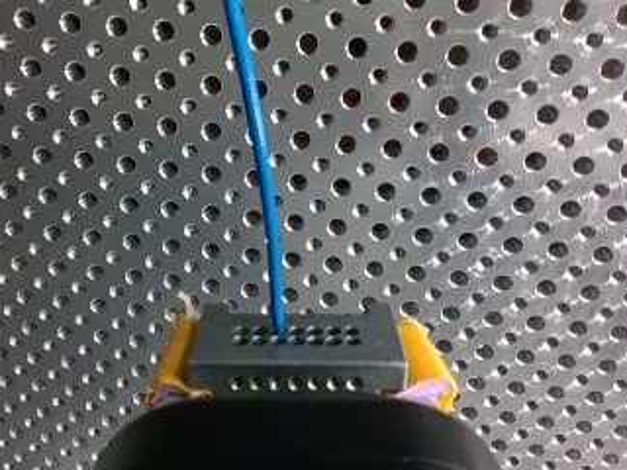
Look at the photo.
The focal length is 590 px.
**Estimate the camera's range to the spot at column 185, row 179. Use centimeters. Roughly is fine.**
27 centimeters.

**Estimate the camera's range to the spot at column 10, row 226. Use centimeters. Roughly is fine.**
29 centimeters.

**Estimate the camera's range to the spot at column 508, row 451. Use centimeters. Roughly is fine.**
33 centimeters.

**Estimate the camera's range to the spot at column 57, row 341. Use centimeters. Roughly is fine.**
32 centimeters.

